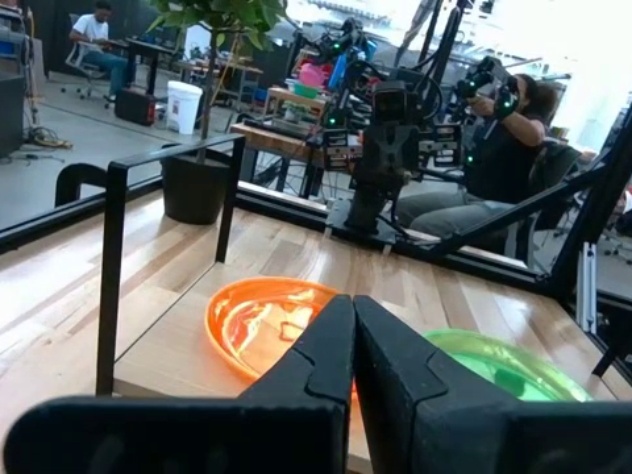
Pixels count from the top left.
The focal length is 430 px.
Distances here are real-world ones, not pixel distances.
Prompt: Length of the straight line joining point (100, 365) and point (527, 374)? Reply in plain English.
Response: That's roughly 34.3 centimeters.

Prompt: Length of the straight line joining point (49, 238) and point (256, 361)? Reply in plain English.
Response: That's roughly 34.1 centimeters.

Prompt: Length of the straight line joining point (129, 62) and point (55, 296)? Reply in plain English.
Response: That's roughly 550.8 centimeters.

